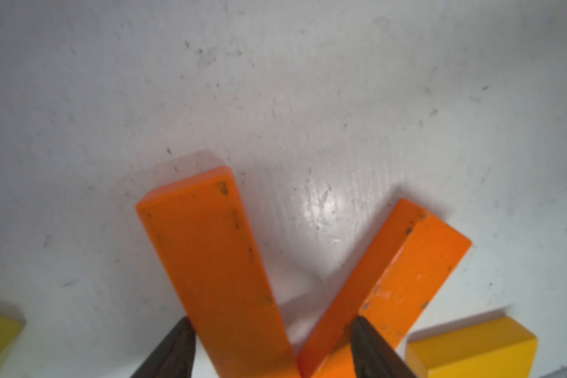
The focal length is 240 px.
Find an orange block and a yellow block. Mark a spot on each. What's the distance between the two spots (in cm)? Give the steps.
Orange block: pixel (193, 217), depth ≈ 7.2 cm
Yellow block: pixel (482, 355), depth ≈ 11.4 cm
Offset across the image ≈ 14.0 cm
Depth offset = 11.4 - 7.2 = 4.2 cm
Straight-line distance = √(offset across the image² + depth offset²) = √(14.0² + 4.2²) = 14.6 cm
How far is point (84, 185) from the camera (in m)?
0.08
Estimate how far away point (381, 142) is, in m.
0.09
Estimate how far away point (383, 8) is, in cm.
7.7
